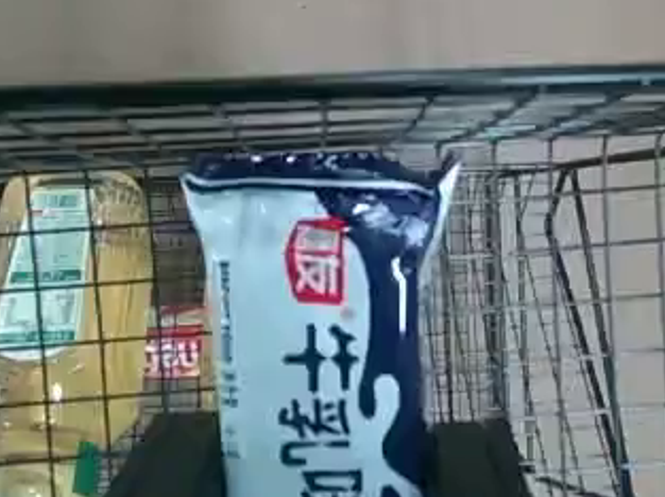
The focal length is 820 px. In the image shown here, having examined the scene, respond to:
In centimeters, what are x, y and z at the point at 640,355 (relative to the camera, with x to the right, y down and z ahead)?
(20.7, 7.2, 54.4)

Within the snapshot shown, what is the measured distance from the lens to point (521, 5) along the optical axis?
0.526 metres

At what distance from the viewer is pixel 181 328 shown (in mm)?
438

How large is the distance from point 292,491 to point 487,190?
1.400 ft

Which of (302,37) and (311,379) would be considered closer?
(311,379)

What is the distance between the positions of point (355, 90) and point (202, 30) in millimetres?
452

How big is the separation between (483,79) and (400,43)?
447mm

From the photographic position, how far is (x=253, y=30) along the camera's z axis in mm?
523

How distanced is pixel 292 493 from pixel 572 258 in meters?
0.444

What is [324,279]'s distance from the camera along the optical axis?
124mm

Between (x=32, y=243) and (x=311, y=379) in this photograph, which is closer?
(x=311, y=379)

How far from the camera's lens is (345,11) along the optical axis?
20.58 inches

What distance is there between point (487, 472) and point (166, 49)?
1.478 feet

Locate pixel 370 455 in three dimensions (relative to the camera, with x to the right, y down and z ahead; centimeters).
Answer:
(0.6, 3.1, 12.6)

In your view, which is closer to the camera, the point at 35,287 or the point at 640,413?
the point at 35,287

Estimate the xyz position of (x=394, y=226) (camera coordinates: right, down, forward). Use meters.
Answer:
(0.009, -0.003, 0.123)

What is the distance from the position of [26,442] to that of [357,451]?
0.670ft

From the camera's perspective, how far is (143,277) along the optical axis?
1.130 ft

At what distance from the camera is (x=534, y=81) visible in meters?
0.094

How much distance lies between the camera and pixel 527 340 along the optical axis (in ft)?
1.783

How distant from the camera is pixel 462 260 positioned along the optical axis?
53.8cm

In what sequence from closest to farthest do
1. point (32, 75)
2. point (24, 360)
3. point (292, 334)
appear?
point (292, 334) → point (24, 360) → point (32, 75)

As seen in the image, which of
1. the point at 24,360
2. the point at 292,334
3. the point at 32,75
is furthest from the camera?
the point at 32,75
